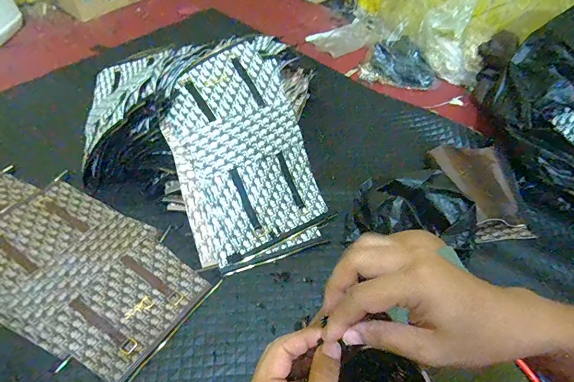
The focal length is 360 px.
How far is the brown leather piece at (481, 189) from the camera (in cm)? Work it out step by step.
Edge pixels: (428, 151), (536, 236)
Actual span ≈ 31.6 cm
Span in pixels = √((536 - 428)² + (236 - 151)²) = 137 px
Depth = focal length · actual span / span in pixels = 360 · 31.6 / 137 = 83.0 cm
